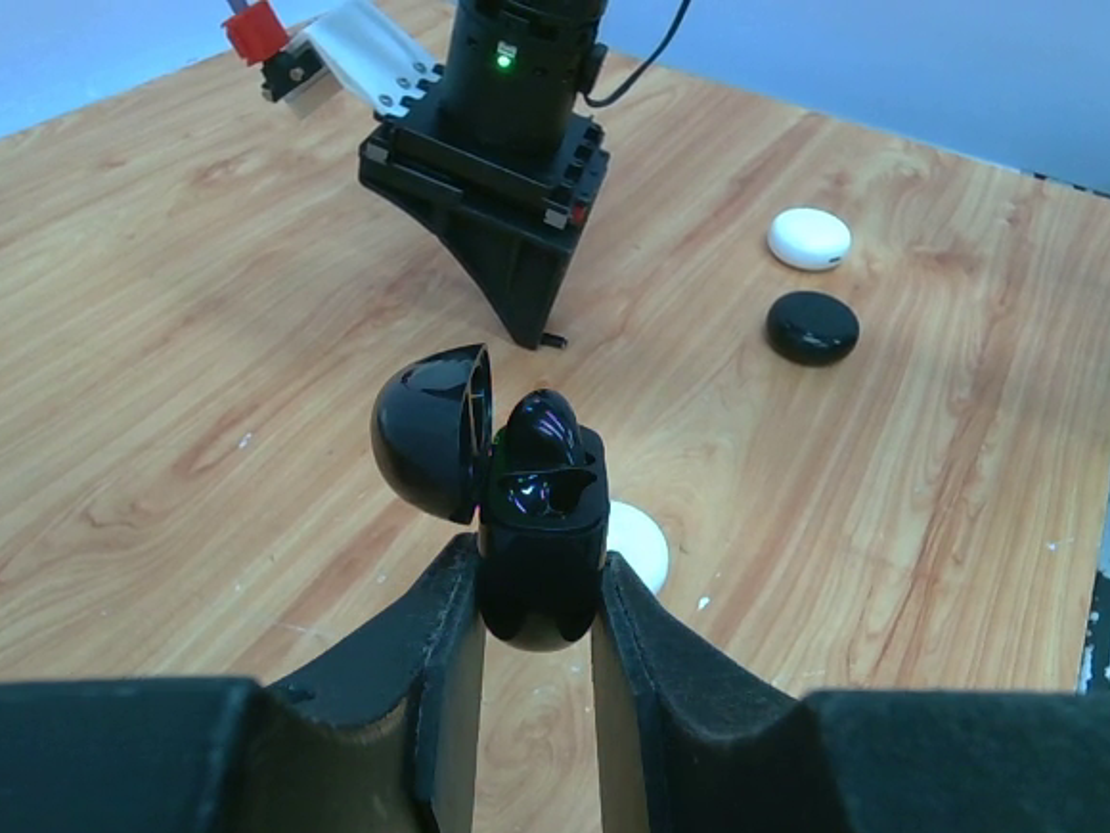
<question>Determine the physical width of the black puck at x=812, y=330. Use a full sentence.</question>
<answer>Width-wise, the black puck at x=812, y=330 comes in at 48 millimetres.</answer>
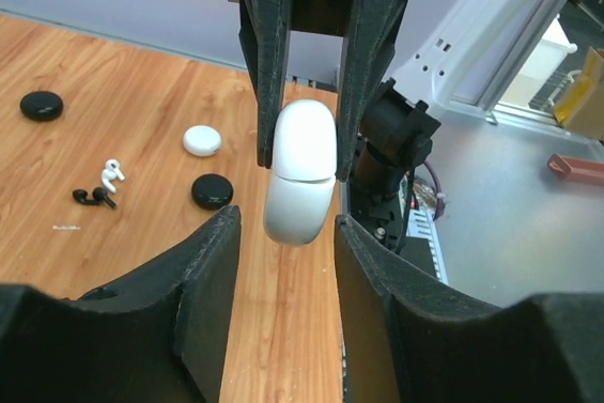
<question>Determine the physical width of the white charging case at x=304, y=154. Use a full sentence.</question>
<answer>Width-wise, the white charging case at x=304, y=154 comes in at 19 millimetres.</answer>
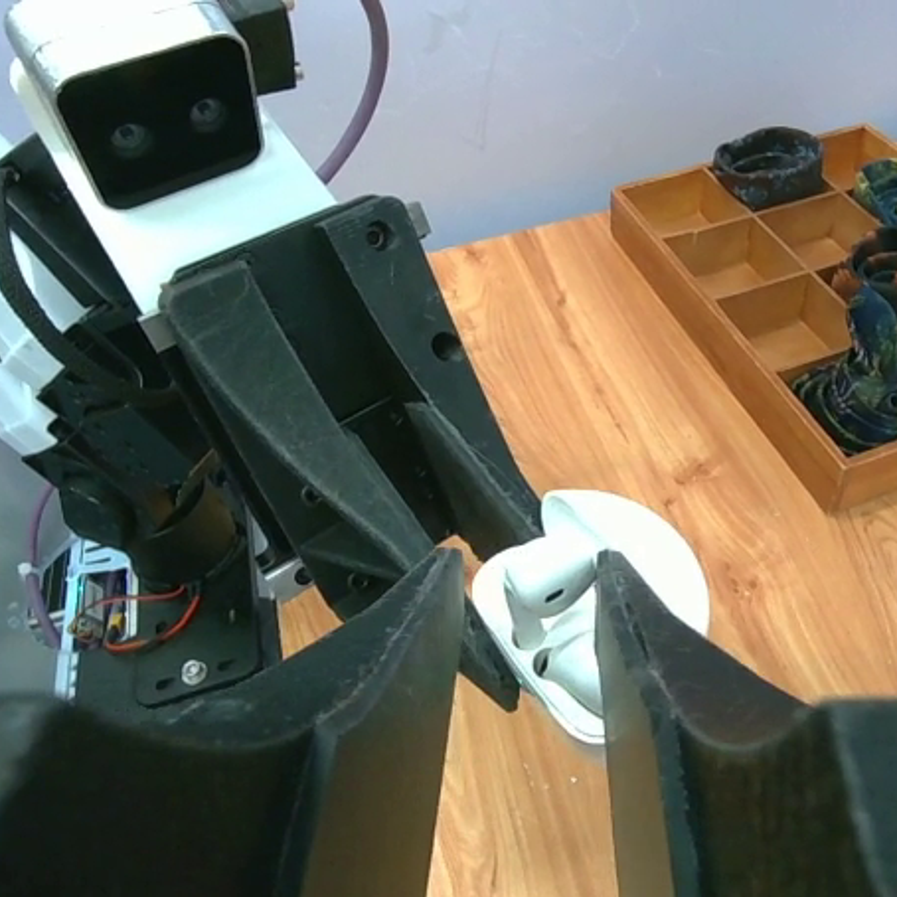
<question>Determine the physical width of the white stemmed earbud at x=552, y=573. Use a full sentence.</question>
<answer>Width-wise, the white stemmed earbud at x=552, y=573 comes in at 19 millimetres.</answer>
